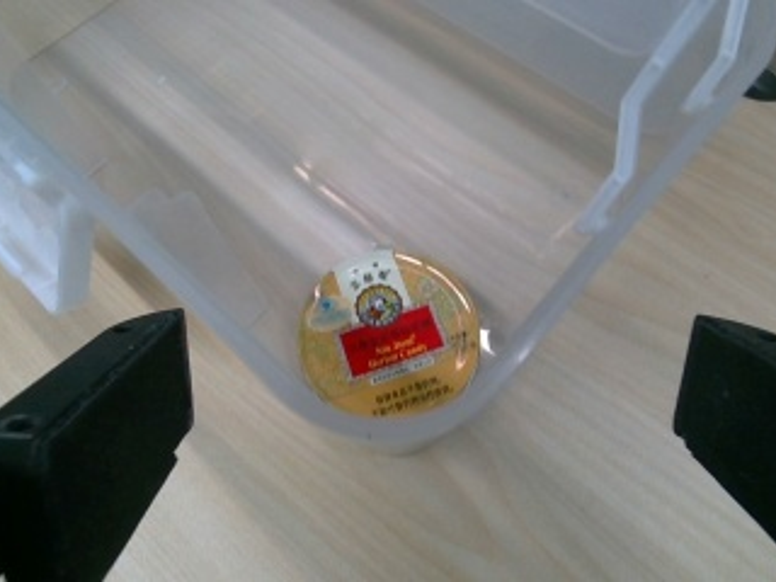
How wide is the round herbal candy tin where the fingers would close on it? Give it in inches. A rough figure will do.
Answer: My estimate is 3 inches.
